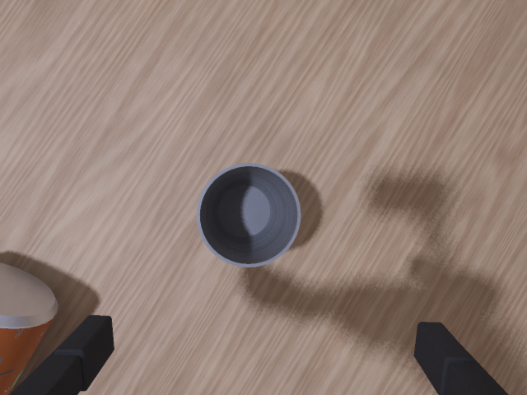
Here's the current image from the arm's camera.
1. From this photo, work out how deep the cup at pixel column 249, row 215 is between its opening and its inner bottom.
2.4 inches
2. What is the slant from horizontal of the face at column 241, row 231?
1°
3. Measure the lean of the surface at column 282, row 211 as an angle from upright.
11°
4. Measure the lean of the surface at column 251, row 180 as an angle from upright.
15°
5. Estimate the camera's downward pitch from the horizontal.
84°
